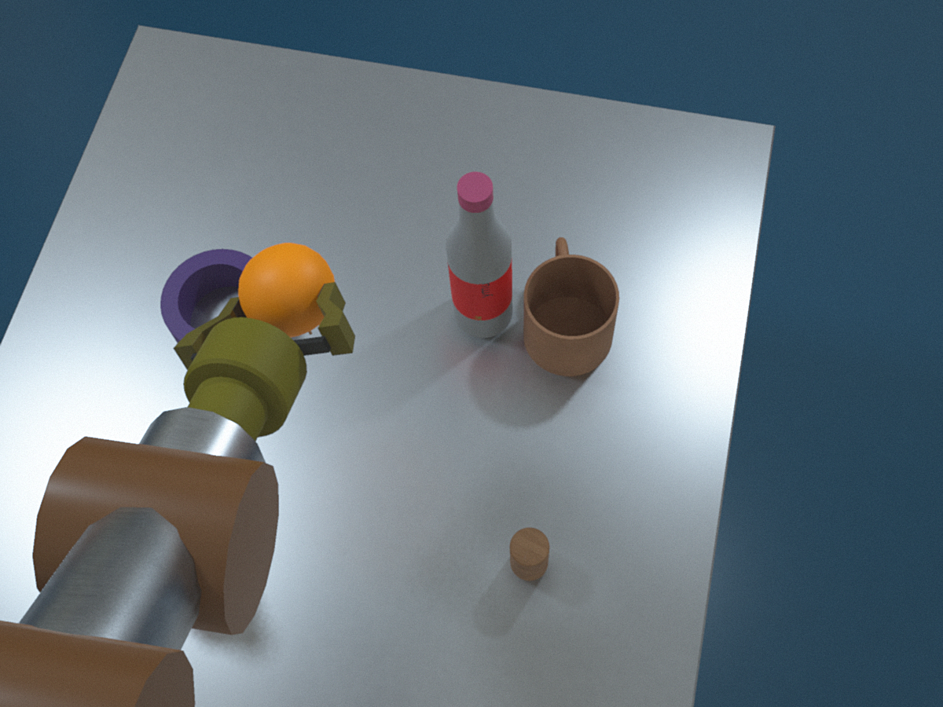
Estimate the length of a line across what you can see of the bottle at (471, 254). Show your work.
Real size ≈ 5.7 cm
Edges: (447, 256), (511, 253)
Size in the image = √((511 - 447)² + (256 - 253)²) = 64 px
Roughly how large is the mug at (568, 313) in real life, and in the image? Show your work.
Real size ≈ 11.8 cm
Edges: (558, 375), (578, 255)
Size in the image = √((578 - 558)² + (375 - 255)²) = 122 px
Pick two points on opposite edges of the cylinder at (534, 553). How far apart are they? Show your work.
Real size ≈ 3.4 cm
Edges: (510, 553), (548, 553)
Size in the image = 548 - 510 = 38 px
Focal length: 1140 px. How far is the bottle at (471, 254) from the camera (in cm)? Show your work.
Distance = focal length × real size / size in the image = 1140 × 5.7 / 64 = 101.5 cm
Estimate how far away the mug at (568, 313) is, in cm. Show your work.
Distance = focal length × real size / size in the image = 1140 × 11.8 / 122 = 110.3 cm
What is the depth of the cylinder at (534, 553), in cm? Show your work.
Distance = focal length × real size / size in the image = 1140 × 3.4 / 38 = 102.0 cm
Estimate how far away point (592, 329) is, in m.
1.140
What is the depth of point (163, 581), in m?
0.610
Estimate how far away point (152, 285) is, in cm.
118.6
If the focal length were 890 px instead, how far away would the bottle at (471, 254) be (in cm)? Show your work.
Distance = focal length × real size / size in the image = 890 × 5.7 / 64 = 79.3 cm
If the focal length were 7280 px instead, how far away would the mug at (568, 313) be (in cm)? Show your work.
Distance = focal length × real size / size in the image = 7280 × 11.8 / 122 = 704.1 cm
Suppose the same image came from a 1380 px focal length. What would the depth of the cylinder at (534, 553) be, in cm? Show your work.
Distance = focal length × real size / size in the image = 1380 × 3.4 / 38 = 123.5 cm
